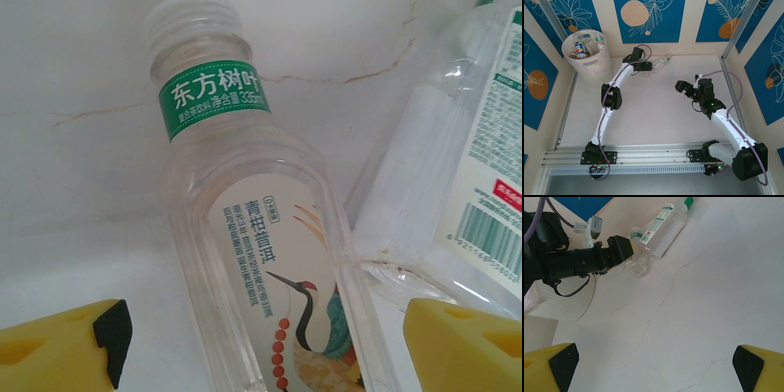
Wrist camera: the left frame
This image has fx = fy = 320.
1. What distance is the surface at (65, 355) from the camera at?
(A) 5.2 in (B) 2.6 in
B
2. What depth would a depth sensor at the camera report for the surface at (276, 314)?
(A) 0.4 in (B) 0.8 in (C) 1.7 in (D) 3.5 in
D
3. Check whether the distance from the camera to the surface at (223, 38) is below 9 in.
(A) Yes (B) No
A
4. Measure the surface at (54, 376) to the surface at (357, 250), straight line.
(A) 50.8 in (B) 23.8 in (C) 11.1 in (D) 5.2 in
D
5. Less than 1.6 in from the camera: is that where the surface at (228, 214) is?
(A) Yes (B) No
B
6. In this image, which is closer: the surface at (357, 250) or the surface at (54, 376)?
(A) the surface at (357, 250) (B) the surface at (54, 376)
B
